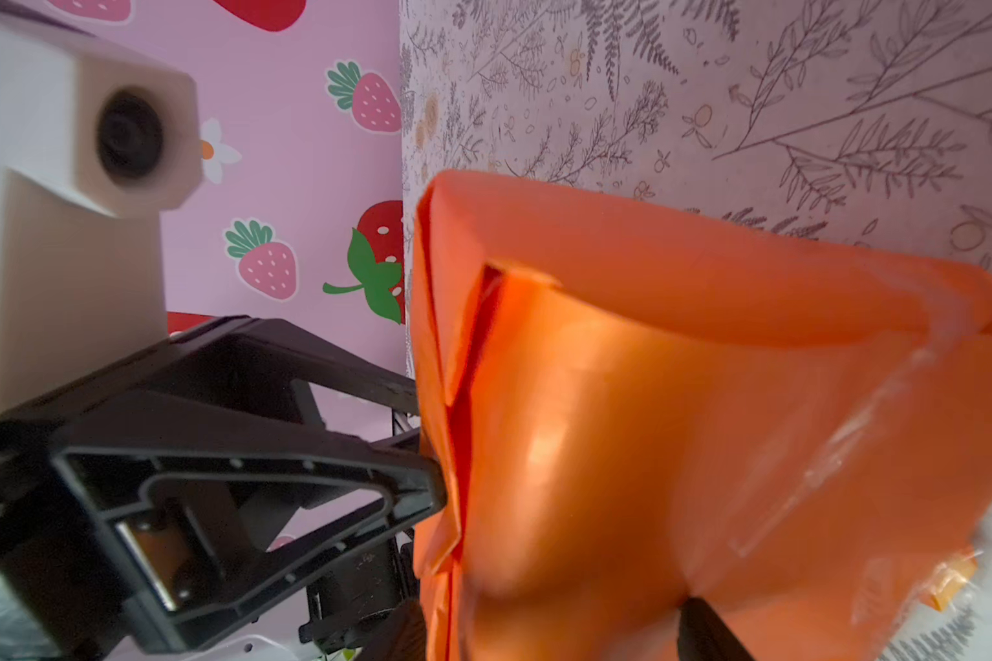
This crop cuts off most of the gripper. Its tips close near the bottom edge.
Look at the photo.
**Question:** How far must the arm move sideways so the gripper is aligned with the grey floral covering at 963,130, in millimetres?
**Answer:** 114 millimetres to the right, roughly.

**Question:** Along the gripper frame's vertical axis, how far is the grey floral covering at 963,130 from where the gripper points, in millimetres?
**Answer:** Move the gripper 92 millimetres up.

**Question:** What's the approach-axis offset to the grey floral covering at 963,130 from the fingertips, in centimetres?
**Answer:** Estimated 8 centimetres.

